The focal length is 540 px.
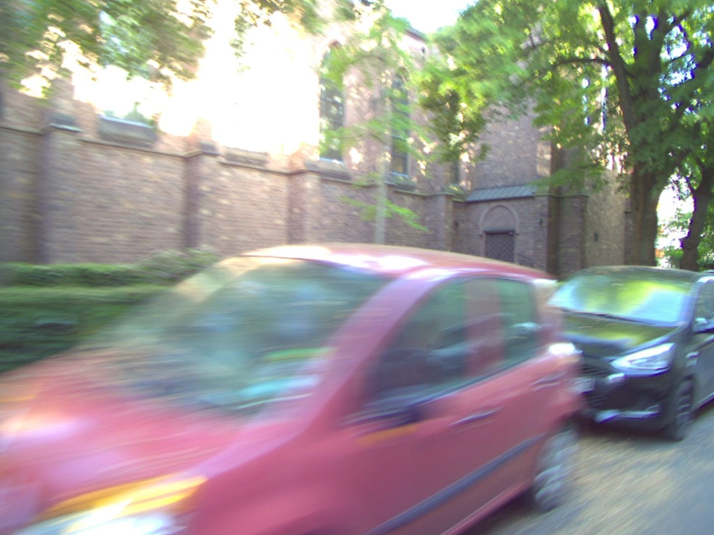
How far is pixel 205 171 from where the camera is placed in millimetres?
18432

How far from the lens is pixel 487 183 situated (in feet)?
107

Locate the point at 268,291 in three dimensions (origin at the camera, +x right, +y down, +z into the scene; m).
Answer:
(-0.42, 0.11, 2.53)

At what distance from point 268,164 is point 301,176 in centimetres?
141

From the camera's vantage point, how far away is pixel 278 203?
22.3 metres

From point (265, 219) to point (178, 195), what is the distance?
13.0ft

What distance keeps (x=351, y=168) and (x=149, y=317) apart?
2316 cm

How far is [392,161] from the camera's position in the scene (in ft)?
92.9

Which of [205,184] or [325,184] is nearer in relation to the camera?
[205,184]

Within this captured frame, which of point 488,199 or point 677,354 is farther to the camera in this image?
point 488,199

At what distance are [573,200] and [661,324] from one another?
2559cm

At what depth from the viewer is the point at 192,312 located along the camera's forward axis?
8.71 ft

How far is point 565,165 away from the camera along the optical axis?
29.7 m

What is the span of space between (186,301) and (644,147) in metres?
18.4

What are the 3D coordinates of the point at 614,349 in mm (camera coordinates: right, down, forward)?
(2305, 716, 5236)

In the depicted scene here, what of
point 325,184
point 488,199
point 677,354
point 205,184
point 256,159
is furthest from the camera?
point 488,199

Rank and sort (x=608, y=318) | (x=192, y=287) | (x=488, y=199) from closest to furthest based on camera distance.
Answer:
(x=192, y=287)
(x=608, y=318)
(x=488, y=199)

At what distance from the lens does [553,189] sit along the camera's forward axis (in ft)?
95.6

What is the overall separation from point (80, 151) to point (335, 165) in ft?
37.5

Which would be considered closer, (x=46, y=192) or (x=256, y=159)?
(x=46, y=192)

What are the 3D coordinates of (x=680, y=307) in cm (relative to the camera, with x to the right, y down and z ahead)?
(329, 39, 599)

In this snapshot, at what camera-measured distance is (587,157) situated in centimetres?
2630

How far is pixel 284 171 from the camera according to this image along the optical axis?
883 inches
